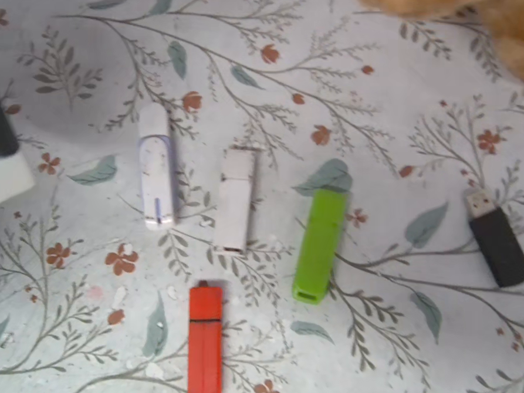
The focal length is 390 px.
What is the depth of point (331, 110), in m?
0.23
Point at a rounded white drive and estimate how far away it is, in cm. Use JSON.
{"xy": [155, 167], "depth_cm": 21.5}
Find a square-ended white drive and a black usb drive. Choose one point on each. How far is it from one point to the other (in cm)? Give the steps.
Square-ended white drive: at (237, 199), depth ≈ 21.6 cm
Black usb drive: at (499, 239), depth ≈ 21.3 cm
Difference across the image ≈ 14.3 cm
Depth difference = 21.6 - 21.3 = 0.3 cm
Total distance = √(difference across the image² + depth difference²) = √(14.3² + 0.3²) = 14.3 cm
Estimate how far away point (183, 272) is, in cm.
21.8
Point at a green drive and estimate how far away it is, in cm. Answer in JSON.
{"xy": [320, 246], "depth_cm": 21.1}
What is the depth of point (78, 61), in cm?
23.4
